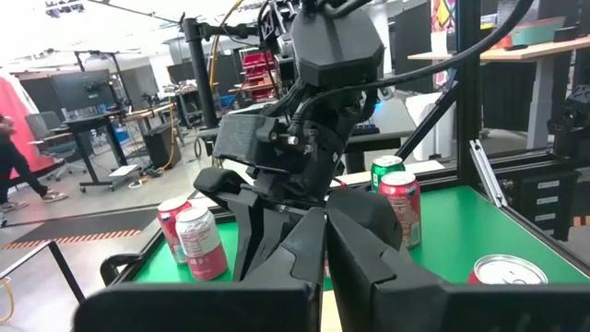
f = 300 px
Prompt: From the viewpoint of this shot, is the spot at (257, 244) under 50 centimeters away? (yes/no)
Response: yes

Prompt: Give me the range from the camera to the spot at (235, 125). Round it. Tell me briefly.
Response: I'd estimate 21 centimeters.

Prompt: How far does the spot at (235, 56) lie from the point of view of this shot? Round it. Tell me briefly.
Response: Looks like 520 centimeters.

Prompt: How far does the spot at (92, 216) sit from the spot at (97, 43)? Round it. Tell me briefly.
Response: roughly 297 centimeters

